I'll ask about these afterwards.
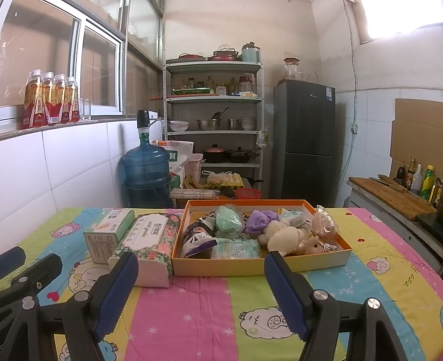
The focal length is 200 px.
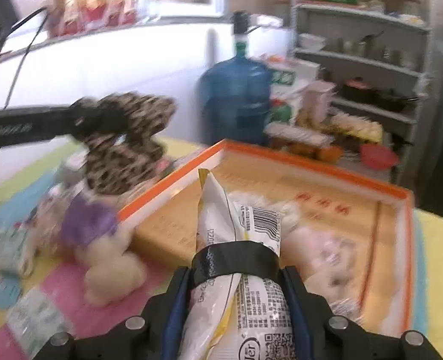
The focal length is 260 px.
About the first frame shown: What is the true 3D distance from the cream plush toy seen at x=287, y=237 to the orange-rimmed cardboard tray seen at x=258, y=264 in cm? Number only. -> 6.0
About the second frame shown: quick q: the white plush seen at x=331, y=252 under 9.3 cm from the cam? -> No.
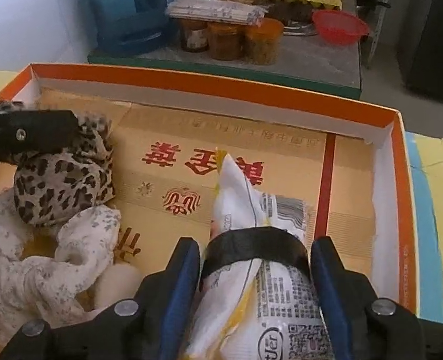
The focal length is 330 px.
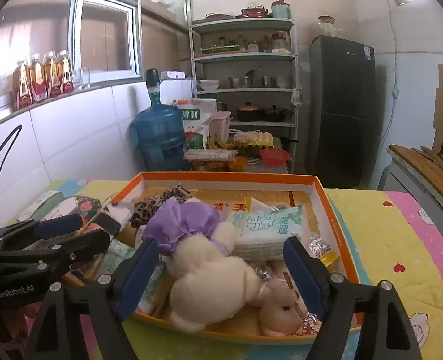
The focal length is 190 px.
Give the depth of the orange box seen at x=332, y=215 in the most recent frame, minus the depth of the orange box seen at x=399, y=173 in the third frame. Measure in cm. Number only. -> 3.3
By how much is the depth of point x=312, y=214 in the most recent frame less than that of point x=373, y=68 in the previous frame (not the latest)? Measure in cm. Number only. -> 145.7
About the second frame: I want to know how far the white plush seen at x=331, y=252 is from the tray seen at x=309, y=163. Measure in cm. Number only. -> 18.4
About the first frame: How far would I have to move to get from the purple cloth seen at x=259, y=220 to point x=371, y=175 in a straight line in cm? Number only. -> 176.6
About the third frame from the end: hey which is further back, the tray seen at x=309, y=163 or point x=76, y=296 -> tray seen at x=309, y=163
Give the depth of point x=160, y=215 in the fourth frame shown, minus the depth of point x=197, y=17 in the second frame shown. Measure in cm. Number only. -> -81.9
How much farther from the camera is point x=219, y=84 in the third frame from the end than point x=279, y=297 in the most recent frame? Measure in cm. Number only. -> 90.2
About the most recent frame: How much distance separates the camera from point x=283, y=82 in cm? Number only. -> 174.4
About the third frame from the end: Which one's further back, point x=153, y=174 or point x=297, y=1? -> point x=297, y=1
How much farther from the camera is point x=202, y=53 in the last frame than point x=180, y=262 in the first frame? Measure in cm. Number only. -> 128.9
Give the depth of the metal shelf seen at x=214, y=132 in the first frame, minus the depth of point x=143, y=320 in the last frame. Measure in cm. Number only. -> 191.9
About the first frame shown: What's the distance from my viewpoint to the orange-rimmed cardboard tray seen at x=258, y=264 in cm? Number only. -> 27.0
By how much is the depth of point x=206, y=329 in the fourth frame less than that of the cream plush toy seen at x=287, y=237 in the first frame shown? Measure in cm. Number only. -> 16.4
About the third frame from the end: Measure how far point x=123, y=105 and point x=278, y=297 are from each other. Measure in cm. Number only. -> 17.1
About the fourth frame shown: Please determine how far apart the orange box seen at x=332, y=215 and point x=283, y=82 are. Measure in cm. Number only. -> 195.9
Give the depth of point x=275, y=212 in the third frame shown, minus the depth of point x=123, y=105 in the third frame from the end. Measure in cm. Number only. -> -5.0
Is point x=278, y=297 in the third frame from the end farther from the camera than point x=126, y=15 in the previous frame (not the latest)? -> No.
